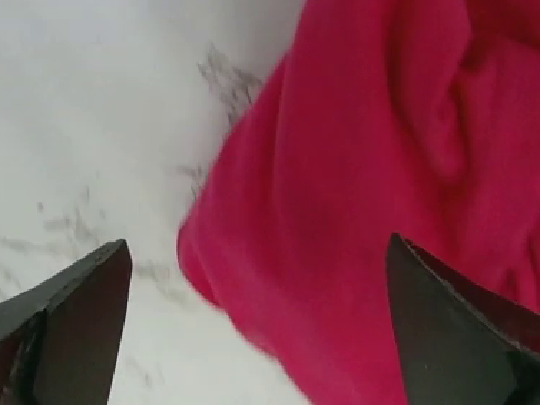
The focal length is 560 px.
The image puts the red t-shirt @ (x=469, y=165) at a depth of sixteen centimetres.
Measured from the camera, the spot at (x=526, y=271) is eighteen centimetres away.
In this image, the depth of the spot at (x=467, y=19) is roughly sixteen centimetres.
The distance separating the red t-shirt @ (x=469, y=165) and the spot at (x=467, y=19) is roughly four centimetres.
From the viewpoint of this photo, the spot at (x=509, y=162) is sixteen centimetres away.
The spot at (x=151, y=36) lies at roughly twenty-two centimetres from the camera.
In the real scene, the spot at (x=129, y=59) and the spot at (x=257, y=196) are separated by eight centimetres, point to point.
